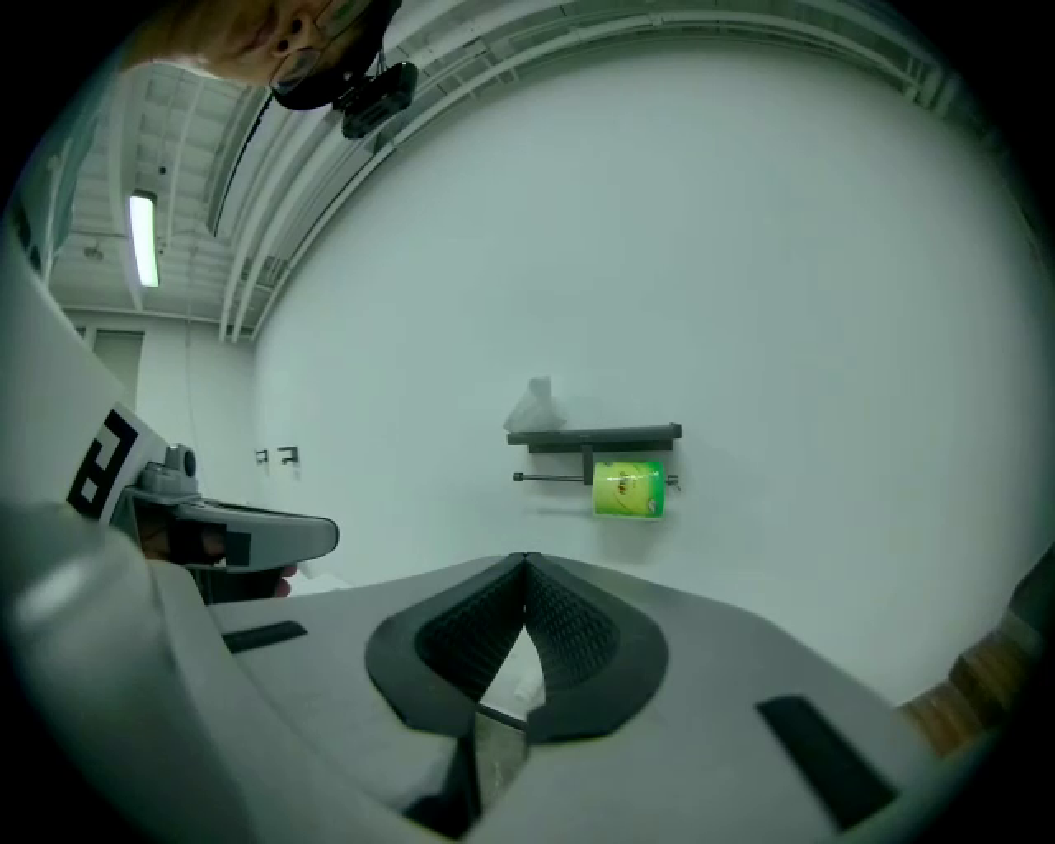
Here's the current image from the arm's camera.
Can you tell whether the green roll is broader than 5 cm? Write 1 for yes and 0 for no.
1
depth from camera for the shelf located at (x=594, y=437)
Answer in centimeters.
38.3
